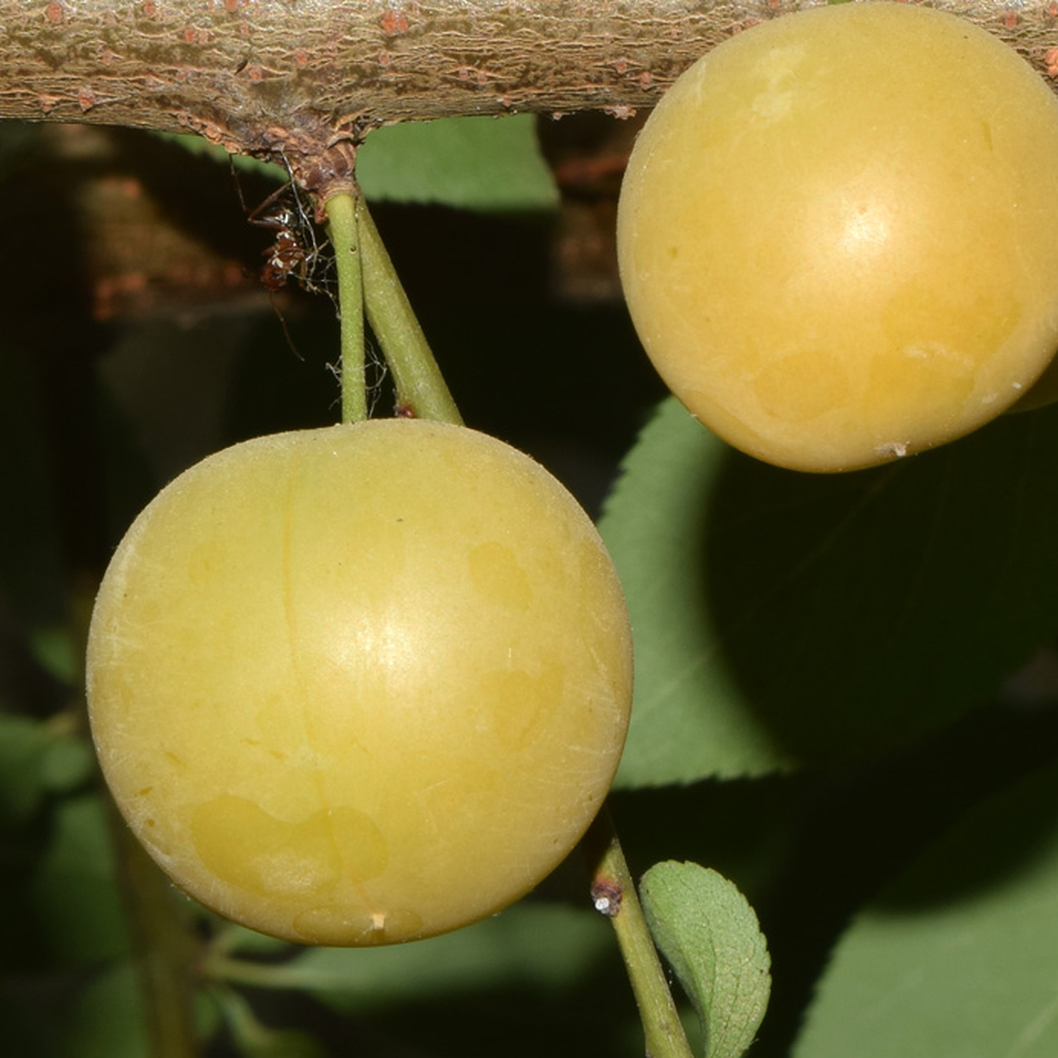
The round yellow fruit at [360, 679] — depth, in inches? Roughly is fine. 5
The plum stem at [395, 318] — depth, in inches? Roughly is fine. 5
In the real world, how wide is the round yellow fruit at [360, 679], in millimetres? 27
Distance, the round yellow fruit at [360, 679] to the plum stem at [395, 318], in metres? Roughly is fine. 0.02
